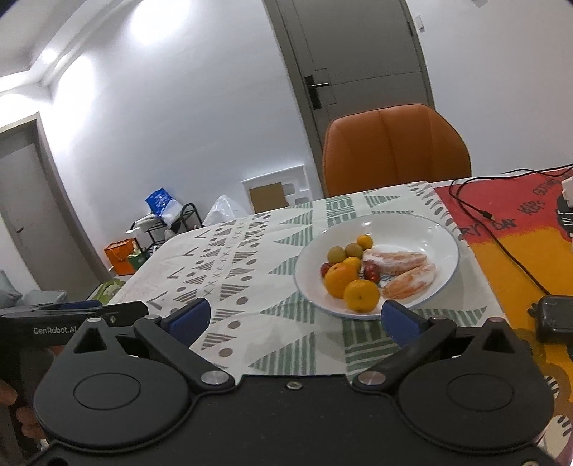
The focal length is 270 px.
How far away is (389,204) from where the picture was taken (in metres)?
0.49

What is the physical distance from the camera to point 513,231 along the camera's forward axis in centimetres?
31.4

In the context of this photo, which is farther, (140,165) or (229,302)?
(140,165)

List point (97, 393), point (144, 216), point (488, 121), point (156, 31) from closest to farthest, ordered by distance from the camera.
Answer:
point (97, 393), point (488, 121), point (156, 31), point (144, 216)

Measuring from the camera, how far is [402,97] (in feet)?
4.74

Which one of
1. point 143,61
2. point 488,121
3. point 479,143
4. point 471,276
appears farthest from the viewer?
point 143,61

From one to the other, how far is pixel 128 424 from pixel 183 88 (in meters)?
2.04

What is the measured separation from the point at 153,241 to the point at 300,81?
1.75 meters

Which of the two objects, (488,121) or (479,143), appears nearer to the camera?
(488,121)

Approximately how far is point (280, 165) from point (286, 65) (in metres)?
0.69

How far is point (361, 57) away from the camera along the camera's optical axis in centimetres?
136.3

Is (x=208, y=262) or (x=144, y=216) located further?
(x=144, y=216)

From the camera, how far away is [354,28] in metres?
1.27

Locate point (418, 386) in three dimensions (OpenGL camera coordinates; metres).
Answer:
(0.029, -0.034, -0.050)

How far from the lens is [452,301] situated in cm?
25.3

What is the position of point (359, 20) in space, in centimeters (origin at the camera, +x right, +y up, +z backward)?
(40.9, 135.4, -123.3)

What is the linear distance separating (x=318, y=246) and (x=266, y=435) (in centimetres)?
34.5

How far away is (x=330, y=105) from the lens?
61.06 inches

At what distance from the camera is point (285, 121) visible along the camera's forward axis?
1.65 m

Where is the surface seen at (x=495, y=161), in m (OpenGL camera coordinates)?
(0.898, 0.336, -0.910)

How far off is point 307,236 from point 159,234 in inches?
78.27

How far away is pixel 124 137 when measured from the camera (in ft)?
5.88

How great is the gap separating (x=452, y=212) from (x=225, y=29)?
1790 millimetres
